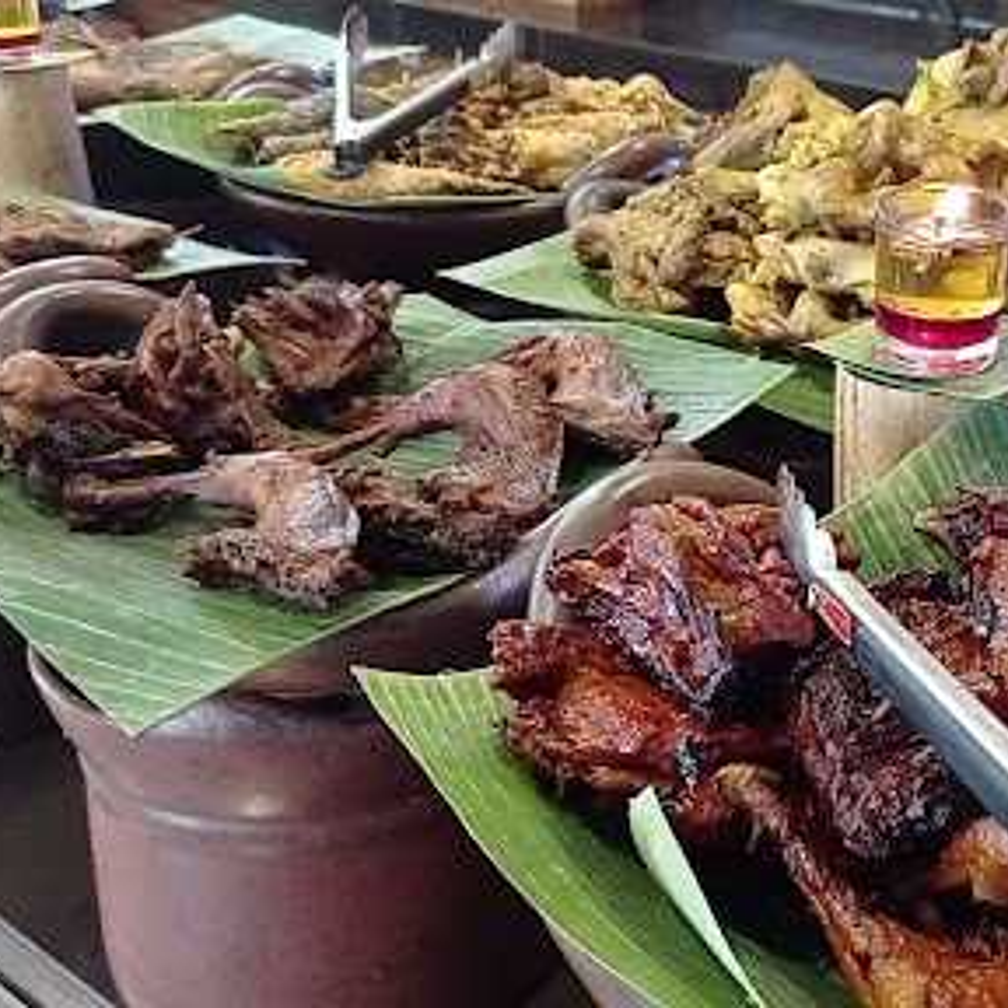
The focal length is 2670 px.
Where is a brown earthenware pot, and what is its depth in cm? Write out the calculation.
Pixel: (355, 645)
Opposite edges: (26, 295), (474, 666)
Apparent size = sqrt((474 - 26)**2 + (666 - 295)**2) = 582 px
Actual size ~ 26.6 cm
Depth = focal length * actual size / apparent size = 2670 * 26.6 / 582 = 122.0 cm
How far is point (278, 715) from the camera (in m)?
1.18
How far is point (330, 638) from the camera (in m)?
1.19
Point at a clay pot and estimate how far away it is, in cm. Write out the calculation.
Pixel: (393, 232)
Opposite edges: (225, 197), (554, 232)
Apparent size = sqrt((554 - 225)**2 + (232 - 197)**2) = 331 px
Actual size ~ 23.3 cm
Depth = focal length * actual size / apparent size = 2670 * 23.3 / 331 = 187.9 cm
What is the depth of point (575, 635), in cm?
112.6
